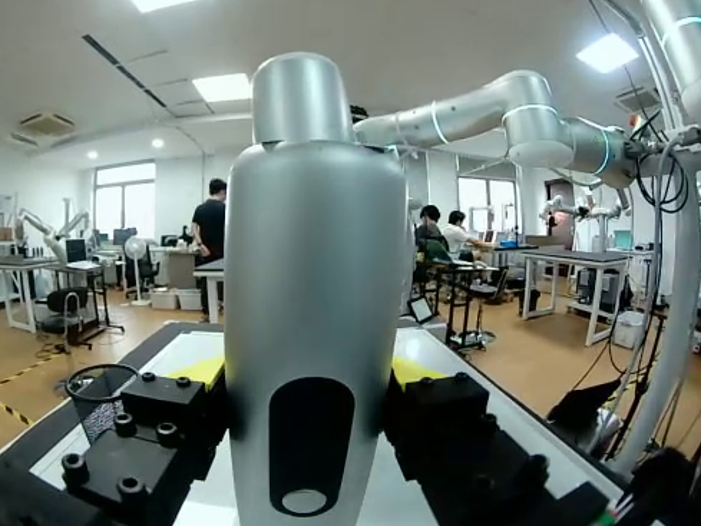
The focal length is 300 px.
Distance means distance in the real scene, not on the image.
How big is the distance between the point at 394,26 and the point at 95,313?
4.07 meters

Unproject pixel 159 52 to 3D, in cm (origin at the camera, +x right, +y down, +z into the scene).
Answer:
(-159.5, -184.5, 176.4)

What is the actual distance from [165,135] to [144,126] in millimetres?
473

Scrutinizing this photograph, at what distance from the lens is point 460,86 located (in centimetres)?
296.3

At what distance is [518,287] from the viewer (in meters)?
3.86

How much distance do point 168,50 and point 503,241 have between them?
4.71 meters

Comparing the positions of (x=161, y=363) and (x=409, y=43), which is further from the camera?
(x=409, y=43)

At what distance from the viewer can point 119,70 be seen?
180.0cm

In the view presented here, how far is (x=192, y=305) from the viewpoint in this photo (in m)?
3.46

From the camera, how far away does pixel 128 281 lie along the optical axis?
4.03m

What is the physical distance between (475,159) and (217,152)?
4942 millimetres

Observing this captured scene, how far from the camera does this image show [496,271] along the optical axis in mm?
2459

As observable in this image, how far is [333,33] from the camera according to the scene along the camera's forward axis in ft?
6.51

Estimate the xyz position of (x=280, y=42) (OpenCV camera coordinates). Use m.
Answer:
(-0.540, -1.897, 2.048)

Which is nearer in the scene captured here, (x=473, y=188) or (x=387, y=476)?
(x=387, y=476)

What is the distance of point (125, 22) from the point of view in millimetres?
1196

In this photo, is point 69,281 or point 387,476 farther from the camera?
point 69,281

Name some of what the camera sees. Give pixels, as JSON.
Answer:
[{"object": "probe", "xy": [313, 271]}]
